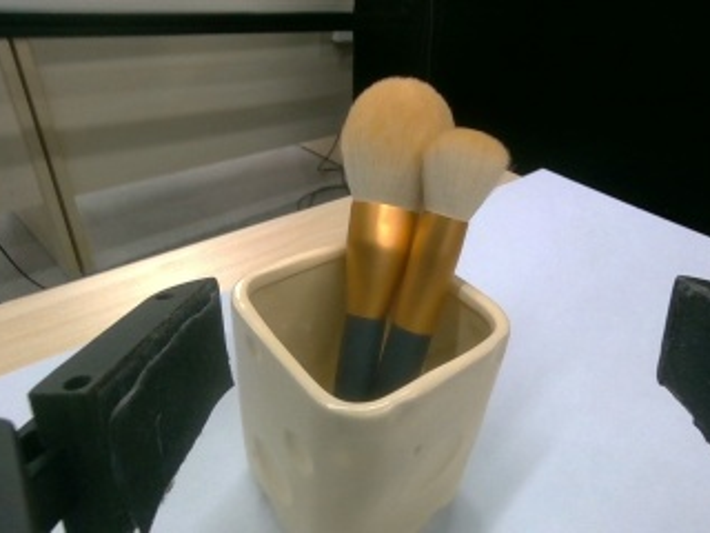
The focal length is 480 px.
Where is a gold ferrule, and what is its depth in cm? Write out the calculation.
Pixel: (435, 240)
Edges: (412, 332), (444, 218)
Span in pixels = sqrt((444 - 412)^2 + (332 - 218)^2) = 118 px
Actual span: about 4.5 cm
Distance = focal length * actual span / span in pixels = 480 * 4.5 / 118 = 18.3 cm
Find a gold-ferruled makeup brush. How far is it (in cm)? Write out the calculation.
Pixel: (467, 161)
Edges: (377, 370), (478, 131)
Span in pixels = sqrt((478 - 377)^2 + (370 - 131)^2) = 259 px
Actual span: about 9.9 cm
Distance = focal length * actual span / span in pixels = 480 * 9.9 / 259 = 18.3 cm
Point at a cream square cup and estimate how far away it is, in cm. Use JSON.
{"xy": [356, 463], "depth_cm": 14.4}
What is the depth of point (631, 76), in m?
0.890
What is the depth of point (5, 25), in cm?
69.7
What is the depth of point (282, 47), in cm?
147.4
